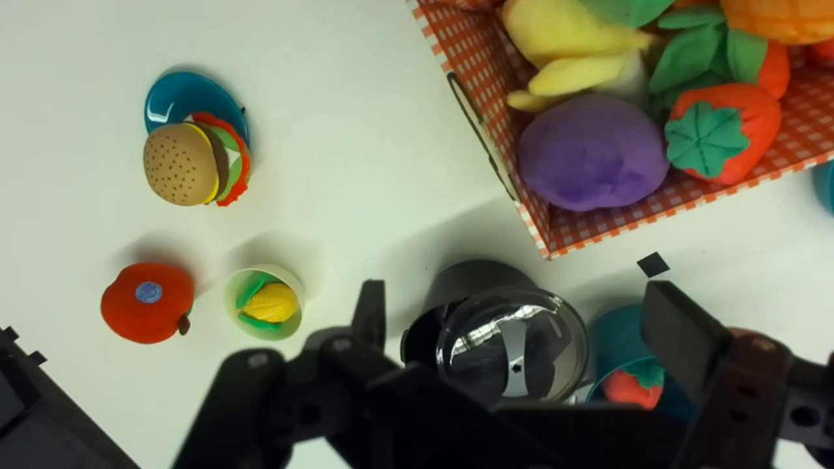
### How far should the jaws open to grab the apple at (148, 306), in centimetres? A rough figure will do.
7cm

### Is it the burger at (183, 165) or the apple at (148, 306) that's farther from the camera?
the apple

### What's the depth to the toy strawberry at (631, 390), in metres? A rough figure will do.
0.39m

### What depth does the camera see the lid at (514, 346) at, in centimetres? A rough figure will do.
34cm

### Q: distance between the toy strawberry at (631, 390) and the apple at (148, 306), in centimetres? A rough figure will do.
43cm

